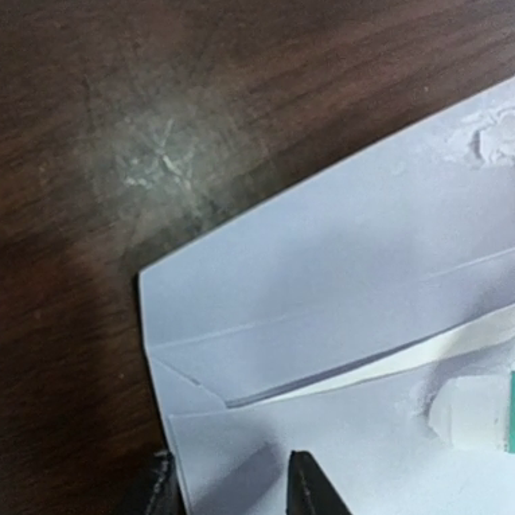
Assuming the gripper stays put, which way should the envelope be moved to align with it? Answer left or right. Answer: left
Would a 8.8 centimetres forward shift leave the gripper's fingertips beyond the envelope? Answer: yes
